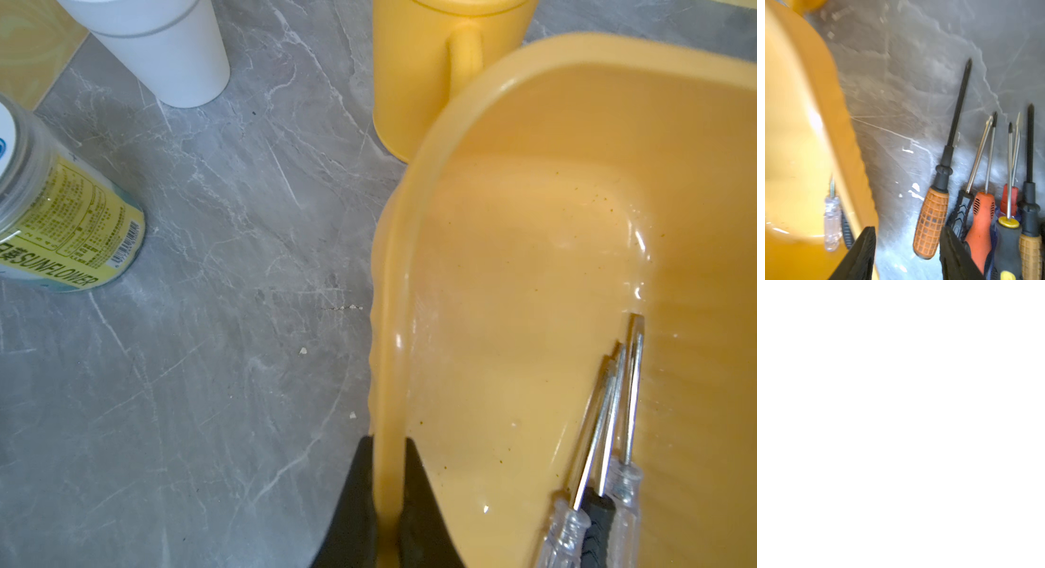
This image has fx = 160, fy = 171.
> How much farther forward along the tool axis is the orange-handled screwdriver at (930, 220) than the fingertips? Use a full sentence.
The forward offset of the orange-handled screwdriver at (930, 220) from the gripper's fingertips along the approach axis is 1.8 inches.
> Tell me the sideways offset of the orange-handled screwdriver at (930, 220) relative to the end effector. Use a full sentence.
For the fingers to line up with the orange-handled screwdriver at (930, 220), the hand should shift 1.0 inches to the right.
